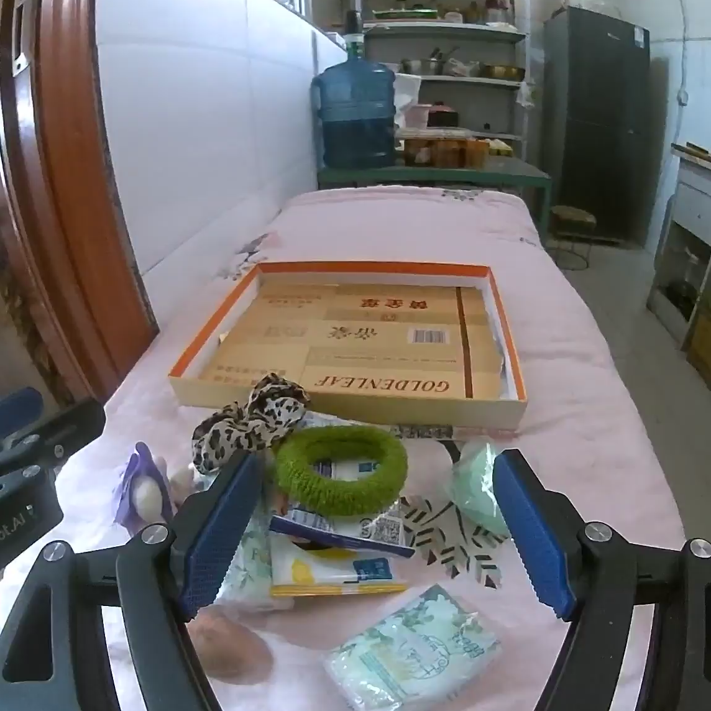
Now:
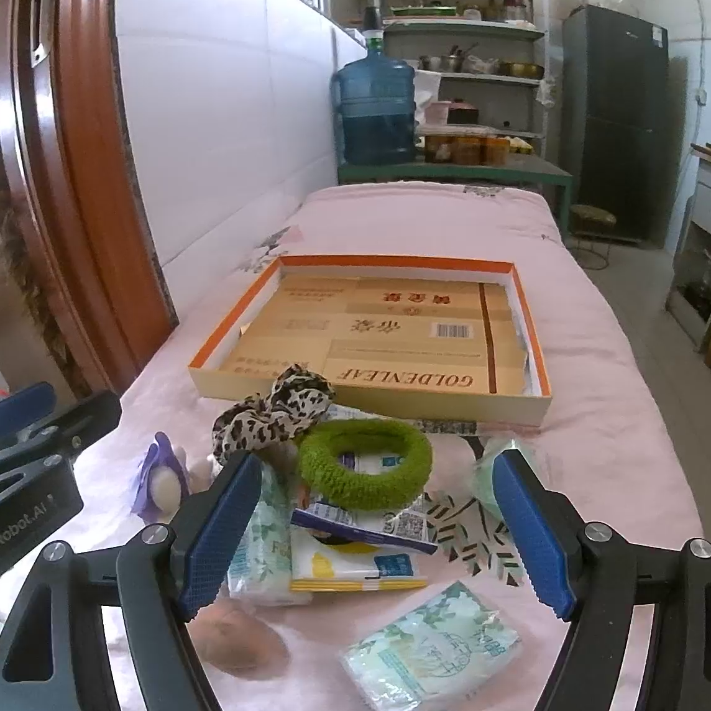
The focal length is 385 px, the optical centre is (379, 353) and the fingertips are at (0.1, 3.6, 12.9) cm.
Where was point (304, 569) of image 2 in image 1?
[284, 575]
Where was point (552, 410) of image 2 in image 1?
[529, 414]
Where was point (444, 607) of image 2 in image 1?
[422, 610]
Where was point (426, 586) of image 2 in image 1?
[405, 589]
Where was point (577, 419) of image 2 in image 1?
[555, 422]
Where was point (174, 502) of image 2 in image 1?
[156, 511]
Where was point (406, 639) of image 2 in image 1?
[386, 642]
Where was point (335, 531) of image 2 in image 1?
[313, 536]
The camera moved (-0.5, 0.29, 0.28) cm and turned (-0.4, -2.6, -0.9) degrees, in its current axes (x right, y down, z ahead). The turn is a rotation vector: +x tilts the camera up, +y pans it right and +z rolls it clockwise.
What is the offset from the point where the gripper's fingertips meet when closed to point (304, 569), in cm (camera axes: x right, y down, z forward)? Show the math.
Same point in image 1: (284, 575)
Lens distortion: too large to triangulate
Estimated depth ≈ 17.1 cm
Right of the camera ≈ -3.9 cm
Down from the camera ≈ 11.0 cm
Offset = (right, down, depth) - fingertips = (-3.9, 11.0, 17.1) - (0.1, 3.6, 12.9) = (-4.0, 7.4, 4.2) cm
Would the fingertips close on that exact spot? no
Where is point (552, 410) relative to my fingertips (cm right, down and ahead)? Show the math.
Same point in image 1: (529, 414)
Lens distortion: too large to triangulate
Estimated depth ≈ 29.0 cm
Right of the camera ≈ 14.2 cm
Down from the camera ≈ 4.7 cm
Offset = (right, down, depth) - fingertips = (14.2, 4.7, 29.0) - (0.1, 3.6, 12.9) = (14.1, 1.1, 16.1) cm
Would the fingertips close on that exact spot? no
